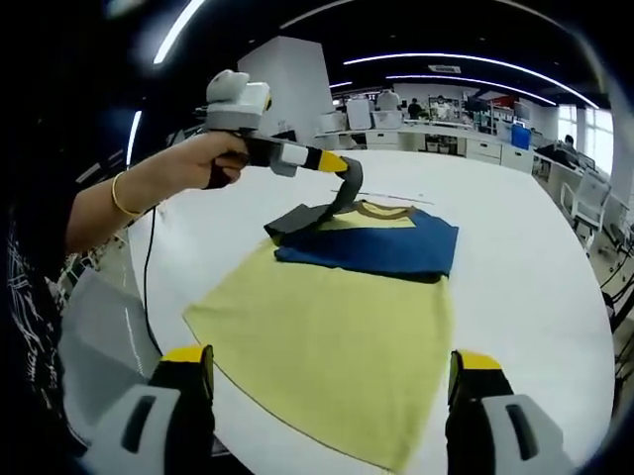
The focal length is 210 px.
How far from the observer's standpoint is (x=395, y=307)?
0.24 m

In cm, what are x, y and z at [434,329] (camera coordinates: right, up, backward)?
(12.1, -8.5, -20.3)

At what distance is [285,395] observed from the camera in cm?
17.3

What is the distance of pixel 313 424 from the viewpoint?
0.478 ft

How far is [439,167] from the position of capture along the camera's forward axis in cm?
66.0

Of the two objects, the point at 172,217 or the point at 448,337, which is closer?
the point at 448,337

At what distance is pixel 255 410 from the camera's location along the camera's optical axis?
6.31 inches

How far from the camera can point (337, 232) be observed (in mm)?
391

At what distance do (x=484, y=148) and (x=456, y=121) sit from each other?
396.7 centimetres

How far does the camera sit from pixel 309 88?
2432mm

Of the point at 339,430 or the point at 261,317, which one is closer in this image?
the point at 339,430

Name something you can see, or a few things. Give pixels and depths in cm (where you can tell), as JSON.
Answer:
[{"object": "round white desk", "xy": [525, 267]}, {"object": "yellow garment", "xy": [332, 336], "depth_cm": 22.4}, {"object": "dark grey sleeve", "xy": [315, 210], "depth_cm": 48.7}]

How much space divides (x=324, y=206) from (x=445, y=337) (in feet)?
1.31

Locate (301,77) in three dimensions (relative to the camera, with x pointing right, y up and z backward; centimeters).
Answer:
(-38.4, 261.7, -226.0)

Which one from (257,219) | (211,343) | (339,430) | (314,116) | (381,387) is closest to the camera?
(339,430)

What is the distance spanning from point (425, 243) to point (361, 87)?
6625mm

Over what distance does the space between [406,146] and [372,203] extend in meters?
2.31

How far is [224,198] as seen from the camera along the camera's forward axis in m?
0.79
